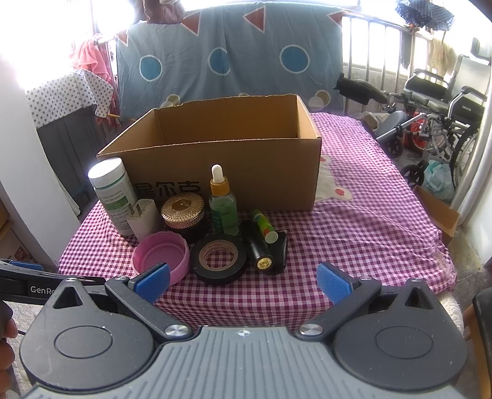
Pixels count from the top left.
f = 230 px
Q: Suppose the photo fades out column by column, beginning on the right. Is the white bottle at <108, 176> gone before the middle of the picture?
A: no
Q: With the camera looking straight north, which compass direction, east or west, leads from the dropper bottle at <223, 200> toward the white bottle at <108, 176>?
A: west
